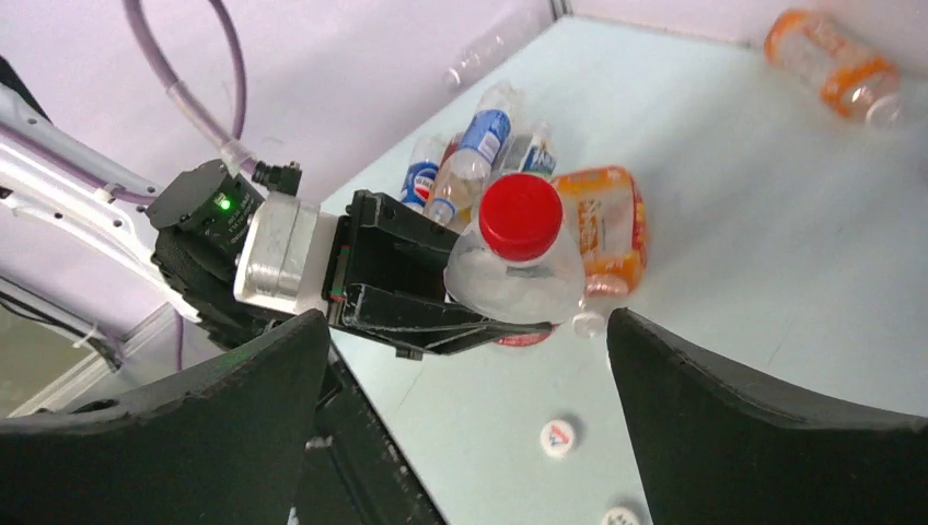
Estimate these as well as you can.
The distance separating the red cap from the fingertips is 4.6cm.
